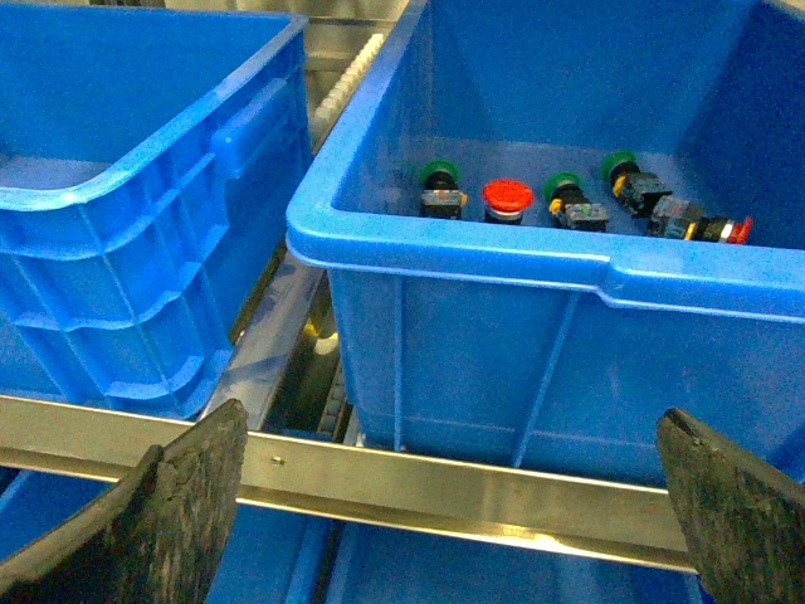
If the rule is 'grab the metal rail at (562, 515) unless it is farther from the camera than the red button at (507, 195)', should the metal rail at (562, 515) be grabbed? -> yes
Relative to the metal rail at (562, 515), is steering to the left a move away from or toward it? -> away from
